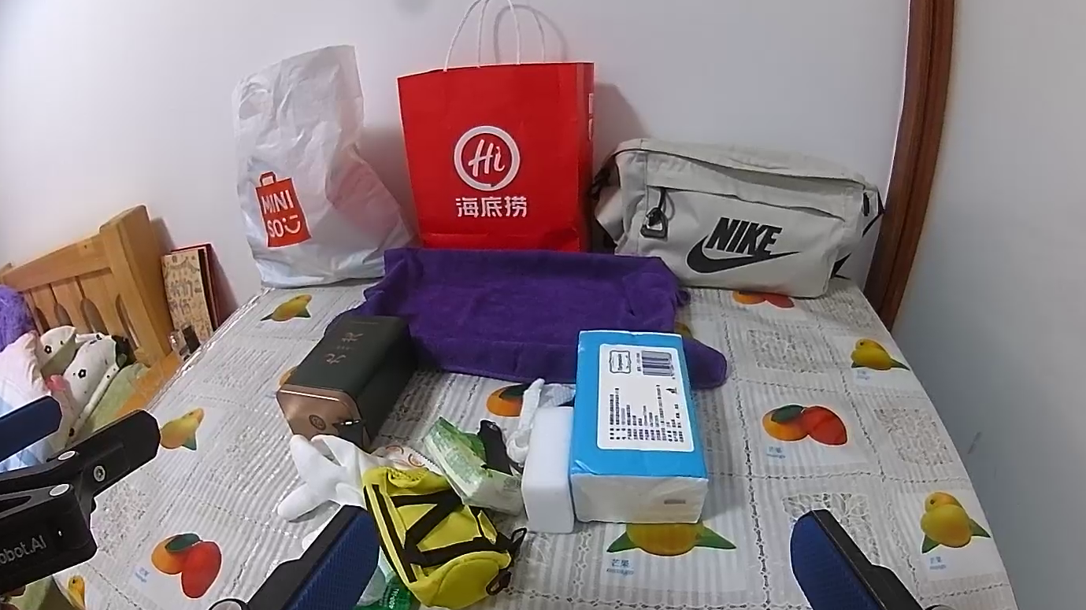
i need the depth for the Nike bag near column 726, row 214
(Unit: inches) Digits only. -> 21.7
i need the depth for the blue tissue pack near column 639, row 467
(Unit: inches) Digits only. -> 11.8
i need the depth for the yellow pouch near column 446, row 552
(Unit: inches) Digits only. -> 10.7
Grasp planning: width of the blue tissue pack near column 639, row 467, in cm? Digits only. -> 8.5
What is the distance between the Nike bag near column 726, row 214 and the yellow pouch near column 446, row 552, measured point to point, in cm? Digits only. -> 48.3
